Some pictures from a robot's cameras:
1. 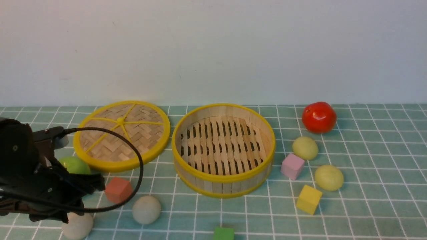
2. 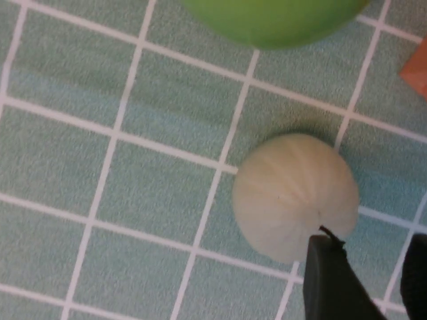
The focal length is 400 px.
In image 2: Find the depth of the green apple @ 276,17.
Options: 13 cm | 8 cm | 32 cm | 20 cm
13 cm
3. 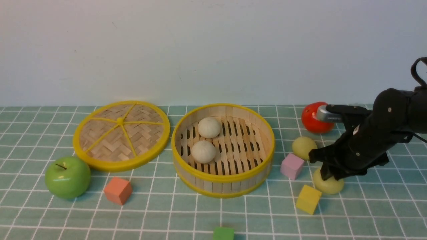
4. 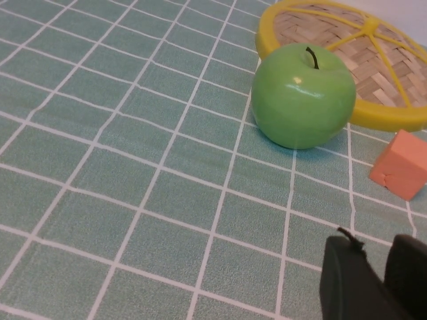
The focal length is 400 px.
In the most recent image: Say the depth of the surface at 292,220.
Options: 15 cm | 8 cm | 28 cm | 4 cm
28 cm
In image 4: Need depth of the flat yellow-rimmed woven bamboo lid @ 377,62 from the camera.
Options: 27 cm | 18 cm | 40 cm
40 cm
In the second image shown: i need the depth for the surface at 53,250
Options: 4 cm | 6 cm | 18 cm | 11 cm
18 cm
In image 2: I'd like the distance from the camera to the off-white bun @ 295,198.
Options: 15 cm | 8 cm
15 cm
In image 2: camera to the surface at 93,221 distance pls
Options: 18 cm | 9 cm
18 cm
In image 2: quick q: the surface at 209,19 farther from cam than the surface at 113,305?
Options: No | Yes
No
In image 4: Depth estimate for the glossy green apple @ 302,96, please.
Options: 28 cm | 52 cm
28 cm
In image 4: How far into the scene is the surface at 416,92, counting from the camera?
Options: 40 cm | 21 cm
40 cm
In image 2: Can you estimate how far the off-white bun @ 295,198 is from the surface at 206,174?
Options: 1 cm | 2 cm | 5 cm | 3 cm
5 cm
